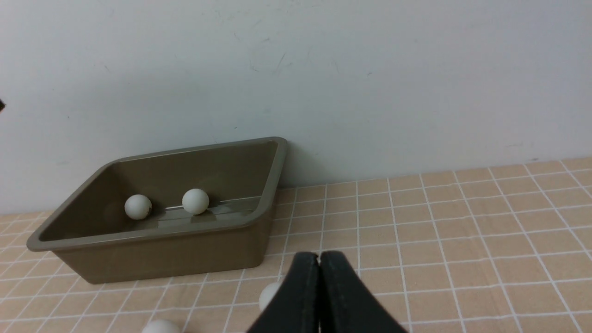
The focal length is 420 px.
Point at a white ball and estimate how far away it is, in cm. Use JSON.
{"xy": [196, 200], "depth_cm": 64.4}
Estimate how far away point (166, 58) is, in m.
0.60
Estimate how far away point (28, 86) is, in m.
0.65
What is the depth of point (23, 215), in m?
0.78
